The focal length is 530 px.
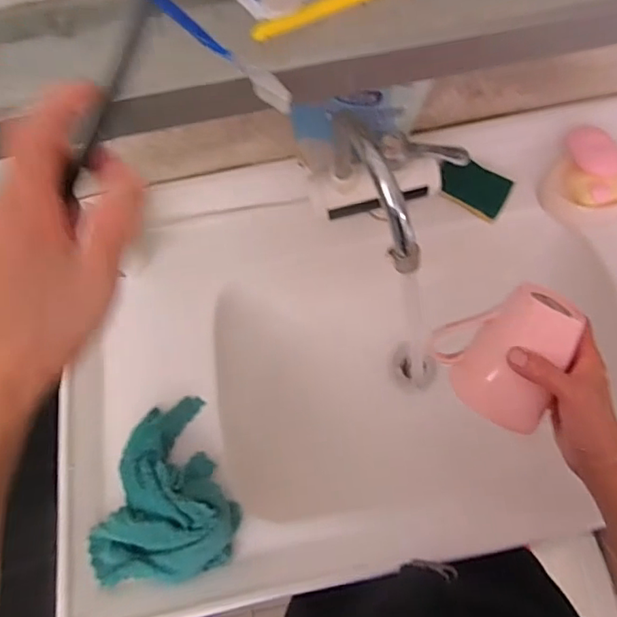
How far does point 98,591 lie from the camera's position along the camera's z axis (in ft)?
1.90

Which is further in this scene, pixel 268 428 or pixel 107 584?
pixel 268 428

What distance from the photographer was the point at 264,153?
64.5cm

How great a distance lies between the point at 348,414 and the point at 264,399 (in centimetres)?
11.4

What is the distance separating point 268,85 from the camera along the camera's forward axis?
331 mm

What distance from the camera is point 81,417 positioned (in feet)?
2.05

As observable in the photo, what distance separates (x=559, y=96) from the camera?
0.66 m

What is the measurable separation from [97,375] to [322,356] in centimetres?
27.8

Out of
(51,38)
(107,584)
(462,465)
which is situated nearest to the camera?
(51,38)

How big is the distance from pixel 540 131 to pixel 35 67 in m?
0.60

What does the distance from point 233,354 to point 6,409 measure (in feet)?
1.52

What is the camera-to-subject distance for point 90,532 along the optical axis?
0.59 meters

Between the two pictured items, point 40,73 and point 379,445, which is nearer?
point 40,73

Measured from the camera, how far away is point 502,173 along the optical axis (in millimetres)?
666

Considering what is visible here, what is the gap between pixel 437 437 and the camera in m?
0.72

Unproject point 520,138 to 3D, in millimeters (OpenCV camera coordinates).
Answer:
(285, -229, 673)

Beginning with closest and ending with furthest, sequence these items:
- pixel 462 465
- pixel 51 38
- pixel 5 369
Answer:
pixel 5 369
pixel 51 38
pixel 462 465

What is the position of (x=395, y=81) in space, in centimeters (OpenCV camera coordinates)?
(9.2, -24.0, 52.8)

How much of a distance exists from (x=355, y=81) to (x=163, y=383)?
0.42 metres

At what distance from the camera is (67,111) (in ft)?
0.80

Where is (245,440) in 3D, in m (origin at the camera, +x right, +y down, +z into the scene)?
(-0.077, 0.160, 0.721)

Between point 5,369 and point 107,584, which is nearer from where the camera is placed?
point 5,369

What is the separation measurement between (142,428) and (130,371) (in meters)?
0.09
